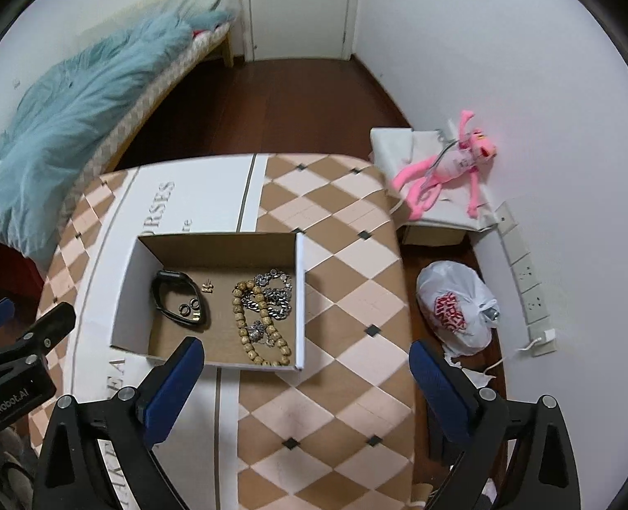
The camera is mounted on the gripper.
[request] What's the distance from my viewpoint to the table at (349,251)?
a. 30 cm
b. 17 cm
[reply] a
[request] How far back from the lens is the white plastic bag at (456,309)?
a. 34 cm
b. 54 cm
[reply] b
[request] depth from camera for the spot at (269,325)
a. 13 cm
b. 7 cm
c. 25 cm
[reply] c
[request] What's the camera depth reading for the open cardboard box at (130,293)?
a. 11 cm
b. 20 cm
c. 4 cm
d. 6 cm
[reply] b
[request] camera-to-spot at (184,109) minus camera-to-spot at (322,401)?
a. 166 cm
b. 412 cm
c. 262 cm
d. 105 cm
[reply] d
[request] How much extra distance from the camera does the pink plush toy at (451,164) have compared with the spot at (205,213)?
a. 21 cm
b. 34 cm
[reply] b
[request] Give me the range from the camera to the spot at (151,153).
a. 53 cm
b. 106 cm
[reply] b
